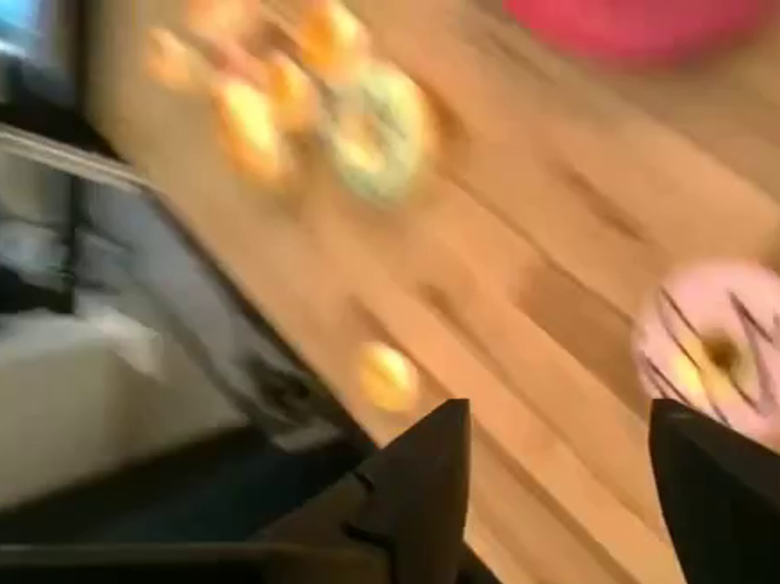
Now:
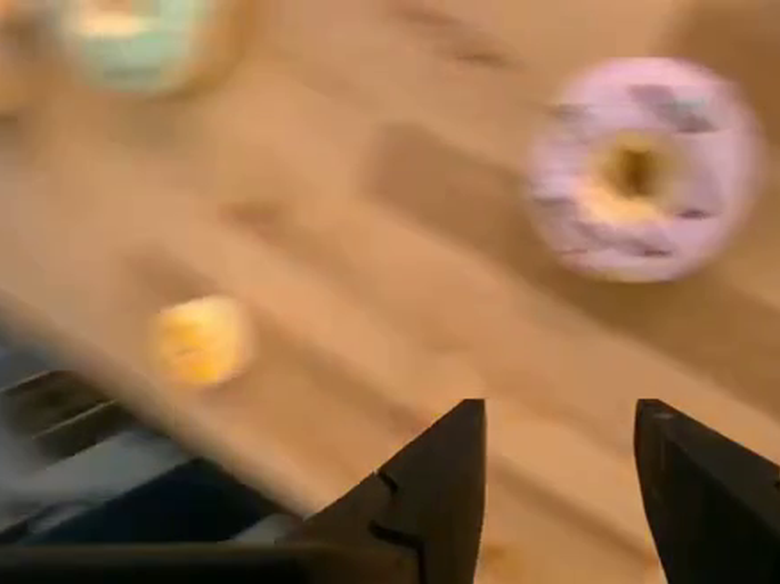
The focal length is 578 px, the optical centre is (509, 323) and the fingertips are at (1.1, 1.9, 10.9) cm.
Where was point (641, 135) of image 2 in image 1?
[730, 329]
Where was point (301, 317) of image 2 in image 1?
[455, 381]
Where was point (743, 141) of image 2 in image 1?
out of view
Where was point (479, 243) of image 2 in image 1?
[594, 365]
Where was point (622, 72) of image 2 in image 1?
[723, 275]
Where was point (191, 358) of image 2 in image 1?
[377, 387]
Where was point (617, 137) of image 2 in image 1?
[710, 324]
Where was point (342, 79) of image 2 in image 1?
[516, 215]
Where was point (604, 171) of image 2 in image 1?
[695, 348]
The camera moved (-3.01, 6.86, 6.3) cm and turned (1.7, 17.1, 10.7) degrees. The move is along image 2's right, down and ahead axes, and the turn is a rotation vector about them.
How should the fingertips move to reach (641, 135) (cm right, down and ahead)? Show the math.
In image 1: (730, 329)
Lens distortion: small
Without the rotation = (730, 329) rotated by (-1.7, -17.1, -10.7) degrees = (548, 322)
Disparity in y = 322 − 135 = 187 px
Pixels from centre = 322 − 323 = -1 px
Depth = (focal length × move down − pixels from centre × move ahead) ÷ disparity = (578 × 6.86 − (-1) × 6.3) ÷ 187 = (3965.08 − (-6.3)) ÷ 187 = 3971.38 ÷ 187 = 21.2 cm
Right of the camera = (x − centre x) × depth ÷ focal length = (641 − 509) × 21.2 ÷ 578 = 4.8 cm
Down from the camera = (y − centre y) × depth ÷ focal length = (135 − 323) × 21.2 ÷ 578 = -6.9 cm
From the fingertips = (right, down, depth) − fingertips = (4.8, -6.9, 21.2) − (1.1, 1.9, 10.9) = (3.7, -8.8, 10.3) cm
Between the fingers? no
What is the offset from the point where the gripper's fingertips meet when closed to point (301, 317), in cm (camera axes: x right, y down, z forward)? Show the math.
In image 1: (455, 381)
Lens distortion: small
Without the rotation = (455, 381) rotated by (-1.7, -17.1, -10.7) degrees = (286, 430)
Disparity in y = 430 − 317 = 113 px
Pixels from centre = 430 − 323 = 107 px
Depth = (focal length × move down − pixels from centre × move ahead) ÷ disparity = (578 × 6.86 − 107 × 6.3) ÷ 113 = (3965.08 − 674.1) ÷ 113 = 3290.98 ÷ 113 = 29.1 cm
Right of the camera = (x − centre x) × depth ÷ focal length = (301 − 509) × 29.1 ÷ 578 = -10.5 cm
Down from the camera = (y − centre y) × depth ÷ focal length = (317 − 323) × 29.1 ÷ 578 = -0.3 cm
From the fingertips = (right, down, depth) − fingertips = (-10.5, -0.3, 29.1) − (1.1, 1.9, 10.9) = (-11.6, -2.2, 18.2) cm
Between the fingers? no
